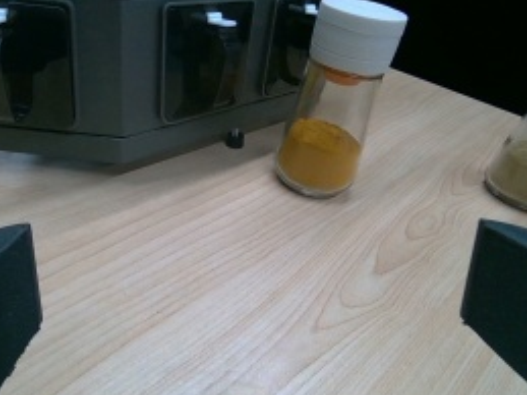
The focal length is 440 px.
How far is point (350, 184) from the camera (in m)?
0.424
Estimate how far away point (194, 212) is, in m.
0.377
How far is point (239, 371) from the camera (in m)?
0.254
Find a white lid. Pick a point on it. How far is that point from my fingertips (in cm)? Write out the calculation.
Where the fingertips would meet: pixel (242, 240), depth: about 11.4 cm
White lid: pixel (361, 25), depth: about 32.6 cm
Forward = object depth - fingertip depth = 32.6 - 11.4 = 21.2 cm
Right of the fingertips: about 10.7 cm
Down from the fingertips: about -14.5 cm
Distance = sqrt(forward^2 + right^2 + down^2) = sqrt(21.2^2 + 10.7^2 + (-14.5)^2) = 27.8 cm
